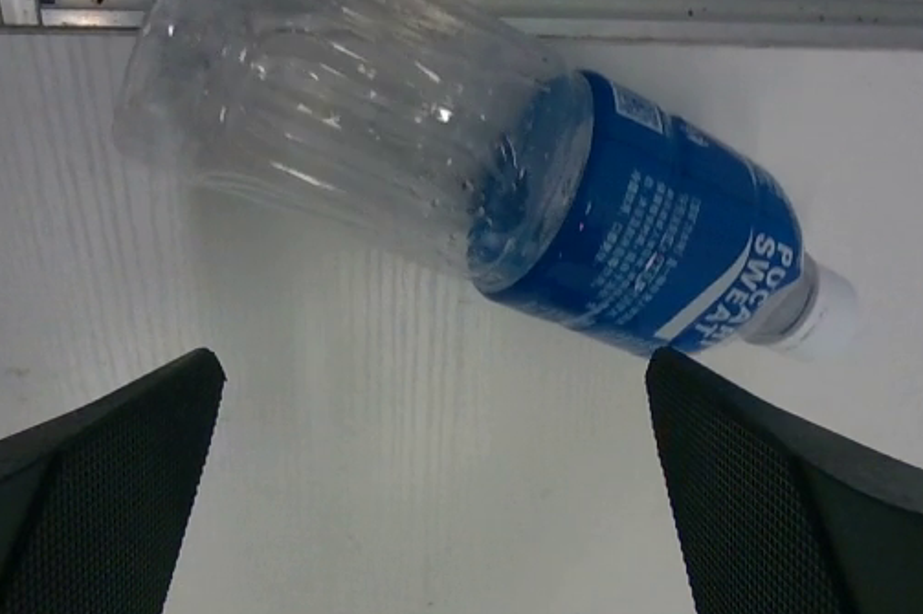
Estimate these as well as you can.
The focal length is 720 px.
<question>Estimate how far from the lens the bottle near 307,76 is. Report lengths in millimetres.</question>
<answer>Approximately 195 millimetres</answer>
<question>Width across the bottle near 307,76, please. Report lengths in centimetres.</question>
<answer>Approximately 7.3 centimetres</answer>
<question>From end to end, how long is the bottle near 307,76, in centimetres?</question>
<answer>Approximately 21.8 centimetres</answer>
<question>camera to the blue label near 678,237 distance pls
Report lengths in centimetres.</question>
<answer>Approximately 17.2 centimetres</answer>
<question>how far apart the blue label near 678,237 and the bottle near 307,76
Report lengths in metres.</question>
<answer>Approximately 0.107 metres</answer>
